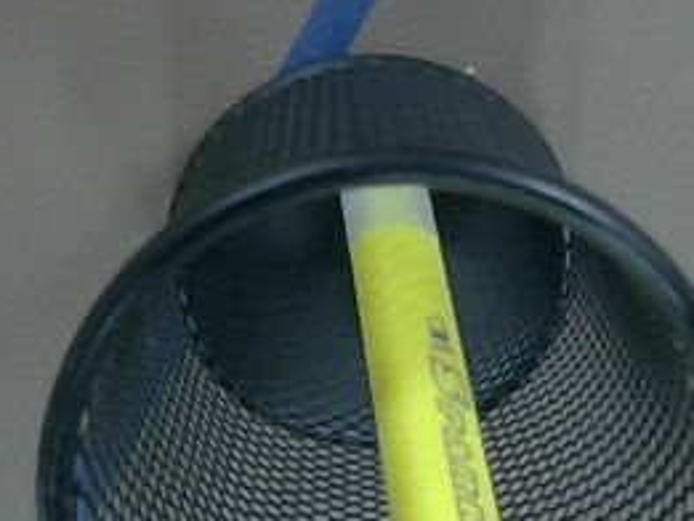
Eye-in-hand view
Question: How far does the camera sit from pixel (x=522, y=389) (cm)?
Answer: 25.3

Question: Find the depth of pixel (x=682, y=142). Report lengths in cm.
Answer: 24.4

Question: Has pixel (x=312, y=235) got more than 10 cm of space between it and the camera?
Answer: yep

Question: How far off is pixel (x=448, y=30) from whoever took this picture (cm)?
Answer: 23.7

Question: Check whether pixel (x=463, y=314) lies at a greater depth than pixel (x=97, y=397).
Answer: yep

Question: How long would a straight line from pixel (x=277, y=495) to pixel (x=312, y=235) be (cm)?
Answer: 4.9

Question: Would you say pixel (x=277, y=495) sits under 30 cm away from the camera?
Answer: yep

